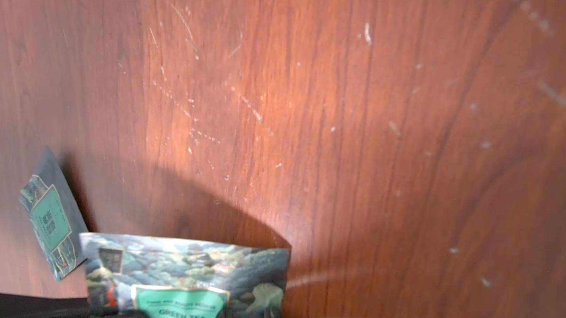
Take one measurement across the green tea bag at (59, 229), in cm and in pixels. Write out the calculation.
Physical size ~ 8.0 cm
Edge pixels: (34, 172), (76, 265)
Size in pixels = sqrt((76 - 34)**2 + (265 - 172)**2) = 102 px
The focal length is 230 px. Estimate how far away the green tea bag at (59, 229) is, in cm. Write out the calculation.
Distance = focal length * physical size / size in pixels = 230 * 8.0 / 102 = 18.0 cm
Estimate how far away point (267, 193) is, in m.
0.090
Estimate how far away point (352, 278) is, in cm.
7.9
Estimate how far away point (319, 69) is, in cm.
7.5
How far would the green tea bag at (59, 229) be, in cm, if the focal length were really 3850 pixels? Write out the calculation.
Distance = focal length * physical size / size in pixels = 3850 * 8.0 / 102 = 302.0 cm
